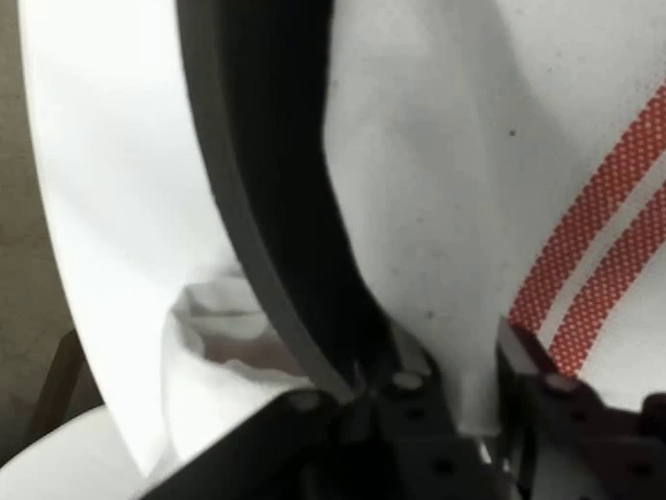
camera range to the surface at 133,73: 203 mm
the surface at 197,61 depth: 139 mm
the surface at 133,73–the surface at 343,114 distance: 82 mm
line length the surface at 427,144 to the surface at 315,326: 50 mm
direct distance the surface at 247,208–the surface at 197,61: 31 mm
